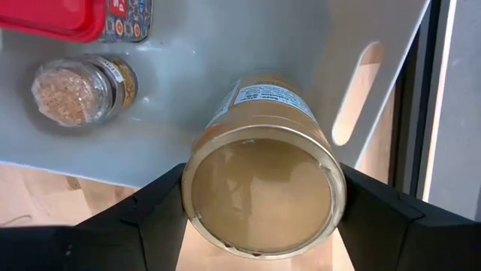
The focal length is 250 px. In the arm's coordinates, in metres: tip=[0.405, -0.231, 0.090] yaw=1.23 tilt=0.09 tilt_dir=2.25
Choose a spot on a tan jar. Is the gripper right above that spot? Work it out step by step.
Tan jar: pixel (258, 196)
Going straight down, the gripper lands at: (262, 175)
Gap right in the picture ≈ -0.005 m
Gap up in the picture ≈ 0.002 m
Picture right, in the arm's axes = (cos(yaw), sin(yaw)) = (cos(1.23), sin(1.23)) = (0.334, 0.942)
Picture up, in the arm's axes = (-sin(yaw), cos(yaw)) = (-0.942, 0.334)
Move = gap right × picture right + gap up × picture up = -0.005 × (0.334, 0.942) + 0.002 × (-0.942, 0.334) = (-0.004, -0.004) m
New position = tip + move = (0.405, -0.231) + (-0.004, -0.004) = (0.401, -0.235) m
Length of the move = √((-0.004)² + (-0.004)²) = 0.006 m
Lined up (within 0.02 m)? 0.006 < 0.02, so yes
